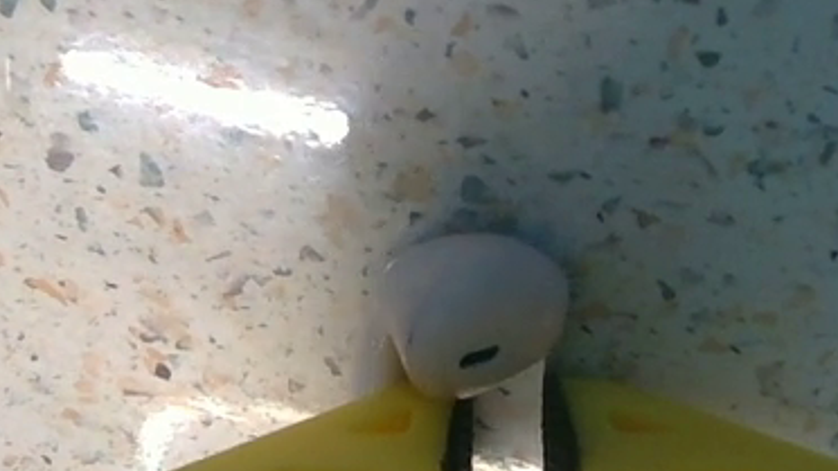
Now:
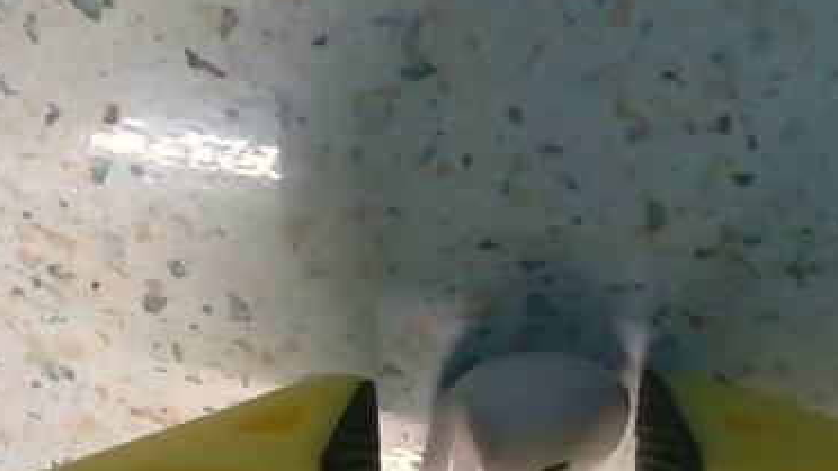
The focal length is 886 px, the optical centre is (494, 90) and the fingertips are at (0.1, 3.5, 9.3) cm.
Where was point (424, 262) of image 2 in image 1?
[355, 131]
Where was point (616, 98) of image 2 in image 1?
out of view
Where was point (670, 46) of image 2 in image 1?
out of view
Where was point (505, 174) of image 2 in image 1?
[450, 35]
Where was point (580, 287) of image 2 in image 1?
[521, 171]
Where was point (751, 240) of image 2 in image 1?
[710, 129]
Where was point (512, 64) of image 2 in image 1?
out of view
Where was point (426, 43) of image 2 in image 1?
out of view
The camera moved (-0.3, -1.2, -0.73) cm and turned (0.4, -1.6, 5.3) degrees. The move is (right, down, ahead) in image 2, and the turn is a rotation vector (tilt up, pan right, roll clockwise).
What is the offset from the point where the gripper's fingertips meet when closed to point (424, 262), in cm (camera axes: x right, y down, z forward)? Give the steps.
Match in image 1: (355, 131)
Lens distortion: small
Without the rotation = (355, 131) rotated by (-0.4, 1.6, -5.3) degrees = (385, 149)
Disparity in y = 149 - 262 = -113 px
Pixels from centre = 149 - 90 = 59 px
Depth = (focal length * move down - pixels from centre * move ahead) / disparity = (886 * (-1.2) - 59 * (-0.73)) / (-113) = (-1063.2 - (-43.07)) / (-113) = -1020.13 / (-113) = 9.0 cm
Right of the camera = (x - centre x) * depth / focal length = (424 - 494) * 9.0 / 886 = -0.7 cm
Down from the camera = (y - centre y) * depth / focal length = (262 - 90) * 9.0 / 886 = 1.7 cm
From the fingertips = (right, down, depth) - fingertips = (-0.7, 1.7, 9.0) - (0.1, 3.5, 9.3) = (-0.8, -1.8, -0.3) cm
Between the fingers? maybe
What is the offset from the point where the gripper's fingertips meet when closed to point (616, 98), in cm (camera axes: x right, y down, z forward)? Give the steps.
Match in image 1: out of view, so can't triangulate
Depth ~ 7.9 cm
Right of the camera = (x - centre x) * depth / focal length = (616 - 494) * 7.9 / 886 = 1.1 cm
Down from the camera = (y - centre y) * depth / focal length = (98 - 90) * 7.9 / 886 = 0.1 cm
From the fingertips = (right, down, depth) - fingertips = (1.1, 0.1, 7.9) - (0.1, 3.5, 9.3) = (1.0, -3.4, -1.4) cm
Between the fingers? no
